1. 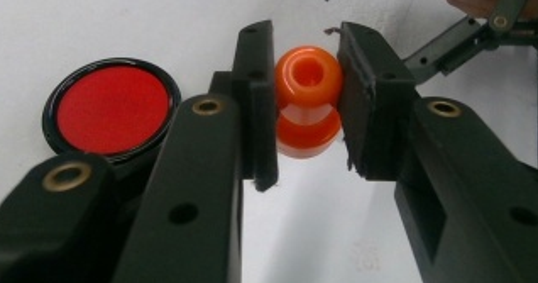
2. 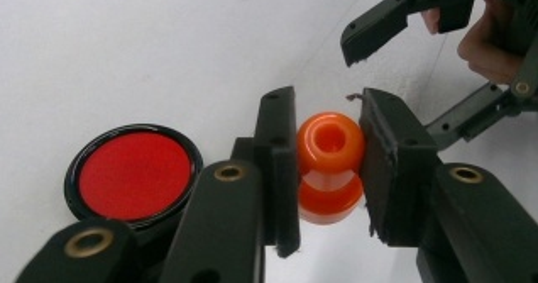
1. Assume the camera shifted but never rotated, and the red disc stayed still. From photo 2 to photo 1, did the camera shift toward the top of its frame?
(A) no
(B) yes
A
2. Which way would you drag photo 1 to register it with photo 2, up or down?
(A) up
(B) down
B
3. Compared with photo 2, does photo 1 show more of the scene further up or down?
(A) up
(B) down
B
